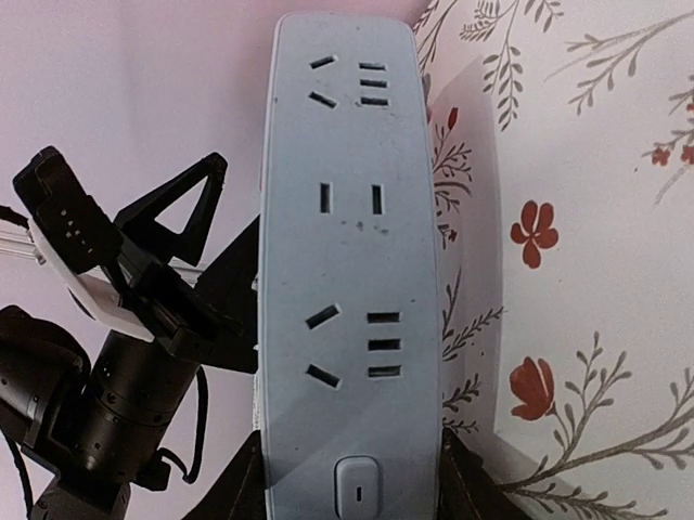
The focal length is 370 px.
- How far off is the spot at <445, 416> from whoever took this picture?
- 10.8 cm
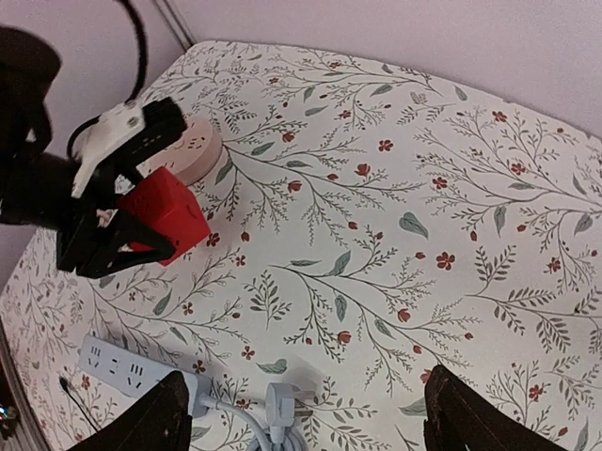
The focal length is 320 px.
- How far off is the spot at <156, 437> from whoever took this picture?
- 7.1 cm
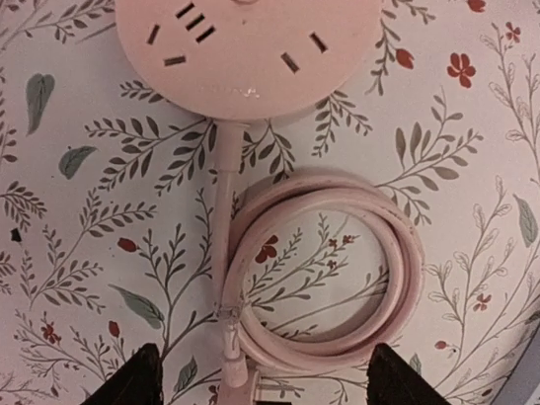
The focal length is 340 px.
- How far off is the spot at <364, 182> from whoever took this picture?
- 14.4 cm
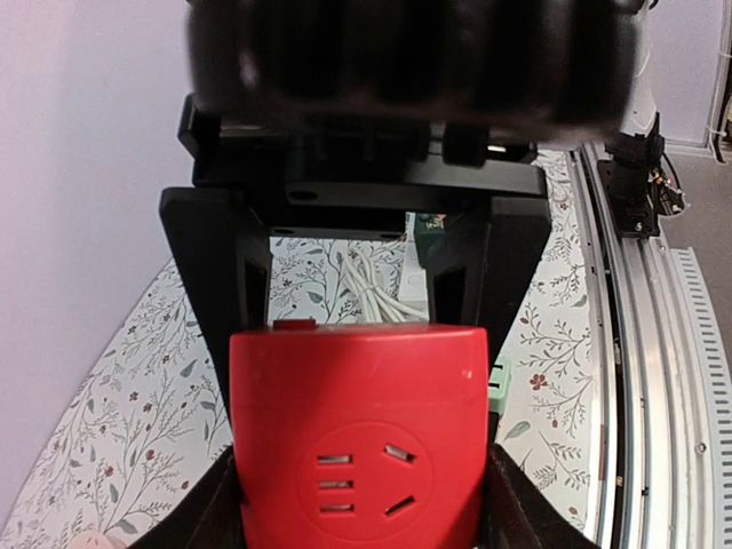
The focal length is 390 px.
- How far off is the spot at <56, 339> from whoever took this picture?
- 47.5 cm
